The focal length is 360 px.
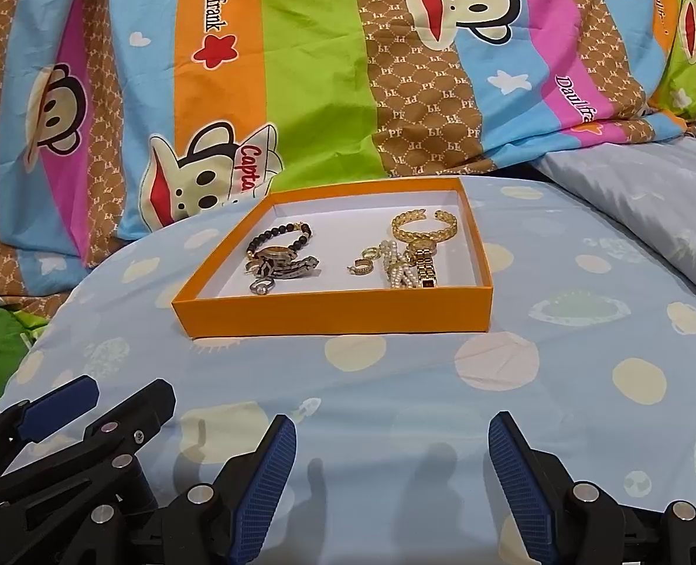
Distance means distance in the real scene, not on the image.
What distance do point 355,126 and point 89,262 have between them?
1.513ft

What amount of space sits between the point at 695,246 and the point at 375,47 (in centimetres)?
46.6

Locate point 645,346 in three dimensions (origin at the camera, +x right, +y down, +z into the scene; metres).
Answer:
(0.176, 0.033, 0.160)

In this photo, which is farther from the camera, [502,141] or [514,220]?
[502,141]

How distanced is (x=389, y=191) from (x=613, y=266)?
9.06 inches

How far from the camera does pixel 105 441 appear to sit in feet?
0.296

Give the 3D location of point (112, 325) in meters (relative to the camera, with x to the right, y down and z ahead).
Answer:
(-0.220, 0.031, 0.283)

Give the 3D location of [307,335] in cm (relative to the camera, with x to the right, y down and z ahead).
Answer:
(-2.5, 3.2, 22.2)

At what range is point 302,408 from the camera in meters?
0.174

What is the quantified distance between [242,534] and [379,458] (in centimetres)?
9.2

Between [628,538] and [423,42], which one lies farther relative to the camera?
[423,42]

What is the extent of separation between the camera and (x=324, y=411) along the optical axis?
0.558 feet

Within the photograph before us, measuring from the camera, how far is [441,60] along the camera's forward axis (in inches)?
18.07

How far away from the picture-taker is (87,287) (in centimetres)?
37.6

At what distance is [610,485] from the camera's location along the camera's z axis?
0.341 feet

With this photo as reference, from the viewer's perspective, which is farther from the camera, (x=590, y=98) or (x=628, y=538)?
(x=590, y=98)

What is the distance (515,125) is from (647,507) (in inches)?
18.59

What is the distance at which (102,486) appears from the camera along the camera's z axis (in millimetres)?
68

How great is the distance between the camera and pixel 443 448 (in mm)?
141

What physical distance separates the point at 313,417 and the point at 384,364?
0.048 metres

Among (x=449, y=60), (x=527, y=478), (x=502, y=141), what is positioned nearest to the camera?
(x=527, y=478)

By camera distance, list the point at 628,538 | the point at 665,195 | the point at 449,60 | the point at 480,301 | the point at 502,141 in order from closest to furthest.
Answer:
the point at 628,538, the point at 480,301, the point at 665,195, the point at 502,141, the point at 449,60

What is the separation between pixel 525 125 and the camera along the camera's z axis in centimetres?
42.7
